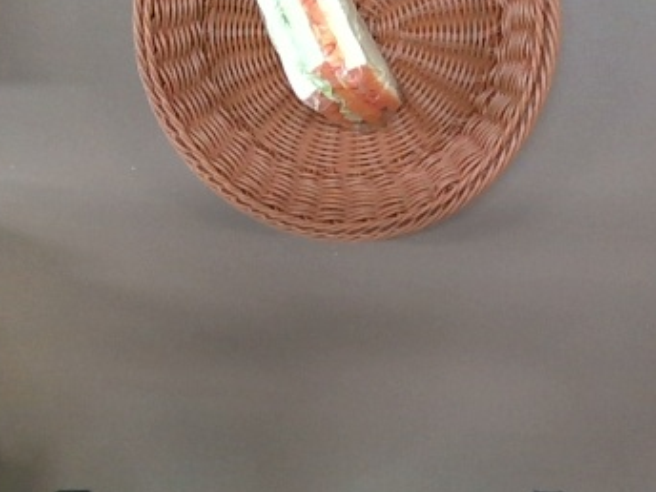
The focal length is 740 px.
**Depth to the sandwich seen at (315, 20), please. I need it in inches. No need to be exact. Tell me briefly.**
The camera is 19 inches from the sandwich seen at (315, 20).

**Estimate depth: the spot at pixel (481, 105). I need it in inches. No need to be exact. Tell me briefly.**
The camera is 21 inches from the spot at pixel (481, 105).

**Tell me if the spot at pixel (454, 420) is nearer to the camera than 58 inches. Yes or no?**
yes

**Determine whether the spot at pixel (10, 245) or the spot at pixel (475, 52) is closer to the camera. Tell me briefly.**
The spot at pixel (475, 52) is closest.

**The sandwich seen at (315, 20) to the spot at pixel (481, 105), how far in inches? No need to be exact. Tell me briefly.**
They're about 6 inches apart.

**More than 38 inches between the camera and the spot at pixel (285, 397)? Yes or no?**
no

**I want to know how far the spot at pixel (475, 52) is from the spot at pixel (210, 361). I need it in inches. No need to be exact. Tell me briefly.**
~13 inches

